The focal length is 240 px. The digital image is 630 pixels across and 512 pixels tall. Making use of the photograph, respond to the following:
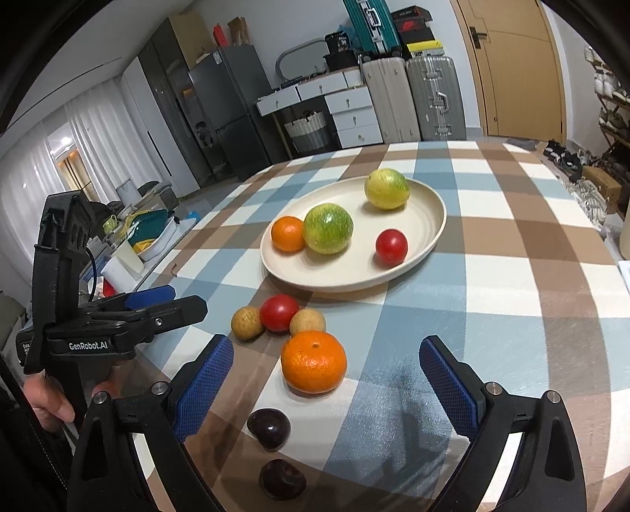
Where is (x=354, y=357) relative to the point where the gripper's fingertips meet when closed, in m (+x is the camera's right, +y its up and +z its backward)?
(0.019, -0.022, -0.031)

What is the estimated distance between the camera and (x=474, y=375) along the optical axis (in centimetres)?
7.5

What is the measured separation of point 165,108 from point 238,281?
3.26 meters

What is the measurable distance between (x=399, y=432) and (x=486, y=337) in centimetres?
8.5

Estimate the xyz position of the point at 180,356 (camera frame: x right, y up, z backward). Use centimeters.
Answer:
(-15.2, -8.7, -20.7)

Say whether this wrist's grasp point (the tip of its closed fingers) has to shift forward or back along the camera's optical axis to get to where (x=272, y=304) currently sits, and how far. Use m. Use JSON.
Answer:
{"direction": "forward", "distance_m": 0.053}

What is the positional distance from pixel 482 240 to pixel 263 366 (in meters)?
0.23

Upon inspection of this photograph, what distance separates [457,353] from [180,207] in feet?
7.11

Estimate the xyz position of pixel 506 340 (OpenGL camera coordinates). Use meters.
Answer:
(0.123, -0.047, -0.127)

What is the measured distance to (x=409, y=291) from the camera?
186 mm

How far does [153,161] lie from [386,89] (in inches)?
130.69

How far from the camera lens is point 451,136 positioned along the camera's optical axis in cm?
136.5

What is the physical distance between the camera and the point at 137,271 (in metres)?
0.62

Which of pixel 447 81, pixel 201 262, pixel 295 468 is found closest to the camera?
pixel 295 468

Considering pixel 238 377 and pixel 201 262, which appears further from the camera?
pixel 201 262

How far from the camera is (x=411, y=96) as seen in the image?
1.28 m

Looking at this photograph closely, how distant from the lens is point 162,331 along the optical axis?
0.416 ft

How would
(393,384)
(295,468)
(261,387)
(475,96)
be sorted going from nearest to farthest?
(295,468) < (393,384) < (261,387) < (475,96)

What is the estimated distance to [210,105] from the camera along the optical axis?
1.76 metres

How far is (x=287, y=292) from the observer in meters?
0.23

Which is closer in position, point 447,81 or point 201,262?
point 201,262

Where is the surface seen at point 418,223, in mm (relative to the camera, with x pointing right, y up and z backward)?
(96, 51, -238)

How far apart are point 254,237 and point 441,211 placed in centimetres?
25.0

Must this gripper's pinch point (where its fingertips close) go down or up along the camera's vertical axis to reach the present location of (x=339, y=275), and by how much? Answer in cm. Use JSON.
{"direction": "up", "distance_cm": 3.4}

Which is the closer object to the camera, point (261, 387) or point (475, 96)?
point (261, 387)

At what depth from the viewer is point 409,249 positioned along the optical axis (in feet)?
0.71

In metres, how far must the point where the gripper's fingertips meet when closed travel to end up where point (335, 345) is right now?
0.02
